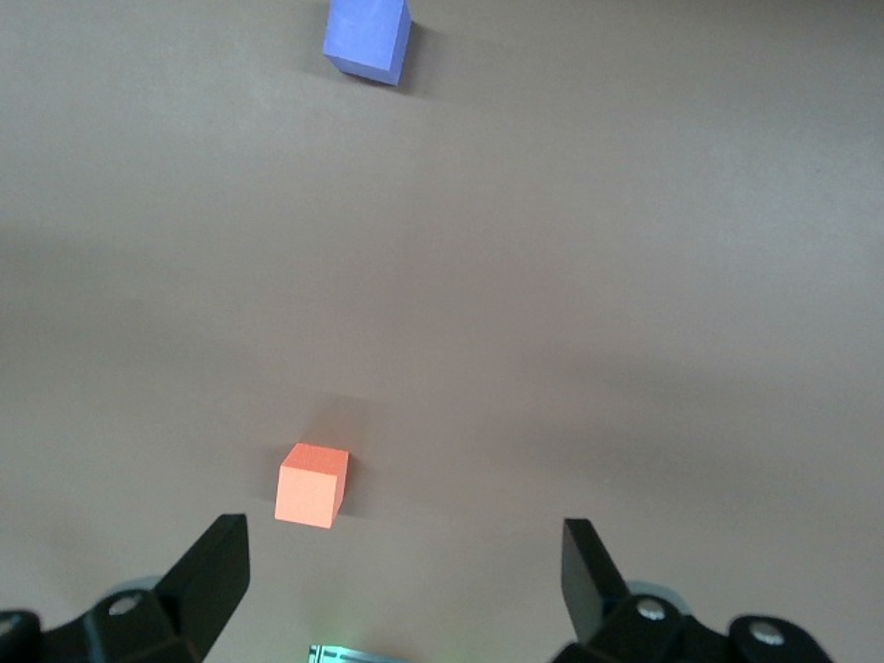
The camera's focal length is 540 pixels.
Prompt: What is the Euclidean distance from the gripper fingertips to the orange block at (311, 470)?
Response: approx. 42.4 centimeters

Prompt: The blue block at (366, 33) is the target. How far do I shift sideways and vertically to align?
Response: left by 5.3 centimeters, up by 27.8 centimeters

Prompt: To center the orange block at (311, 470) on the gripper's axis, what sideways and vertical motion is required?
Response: left by 12.6 centimeters, down by 12.8 centimeters

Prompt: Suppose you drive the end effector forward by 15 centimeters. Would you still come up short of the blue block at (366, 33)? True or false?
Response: true

